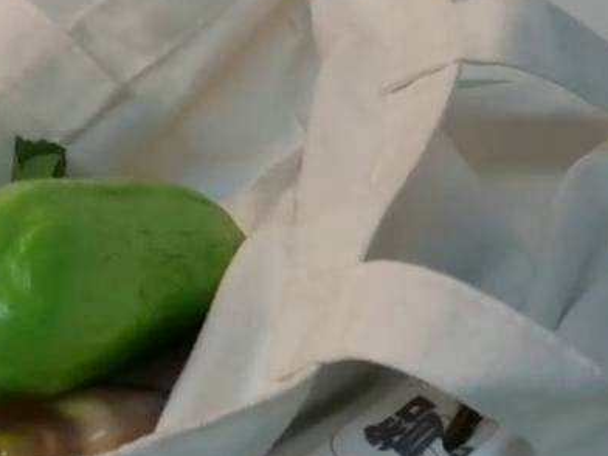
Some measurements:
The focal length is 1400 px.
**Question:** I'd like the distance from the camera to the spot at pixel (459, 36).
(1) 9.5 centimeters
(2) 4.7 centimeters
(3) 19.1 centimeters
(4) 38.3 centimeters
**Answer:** (4) 38.3 centimeters

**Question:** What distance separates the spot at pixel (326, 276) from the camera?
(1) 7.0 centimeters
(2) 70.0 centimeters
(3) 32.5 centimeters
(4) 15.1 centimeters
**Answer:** (3) 32.5 centimeters

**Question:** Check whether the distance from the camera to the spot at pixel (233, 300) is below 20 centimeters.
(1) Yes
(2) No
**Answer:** (2) No

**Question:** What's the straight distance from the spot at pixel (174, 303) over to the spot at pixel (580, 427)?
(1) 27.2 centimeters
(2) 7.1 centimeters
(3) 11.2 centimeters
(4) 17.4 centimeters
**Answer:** (3) 11.2 centimeters

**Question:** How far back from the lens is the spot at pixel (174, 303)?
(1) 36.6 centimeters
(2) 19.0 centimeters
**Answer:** (1) 36.6 centimeters

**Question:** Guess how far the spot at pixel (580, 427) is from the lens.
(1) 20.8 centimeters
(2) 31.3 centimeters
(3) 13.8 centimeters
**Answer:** (2) 31.3 centimeters

